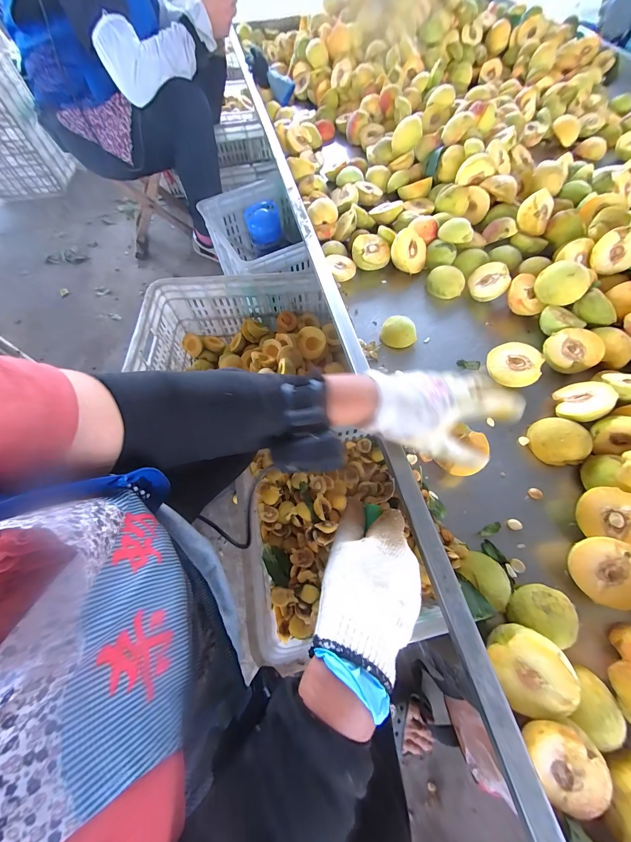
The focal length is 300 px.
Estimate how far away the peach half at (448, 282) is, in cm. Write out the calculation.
Endpoints: (426, 282), (465, 282)
Physical size ~ 6.9 cm
Apparent size = 465 - 426 = 39 px
Distance from the camera = focal length * physical size / apparent size = 300 * 6.9 / 39 = 53.1 cm
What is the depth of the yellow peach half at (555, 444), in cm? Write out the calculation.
Endpoints: (527, 441), (592, 441)
Physical size ~ 8.2 cm
Apparent size = 592 - 527 = 65 px
Distance from the camera = focal length * physical size / apparent size = 300 * 8.2 / 65 = 37.8 cm
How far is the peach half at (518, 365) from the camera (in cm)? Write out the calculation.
Endpoints: (485, 362), (544, 362)
Physical size ~ 8.3 cm
Apparent size = 544 - 485 = 59 px
Distance from the camera = focal length * physical size / apparent size = 300 * 8.3 / 59 = 42.2 cm
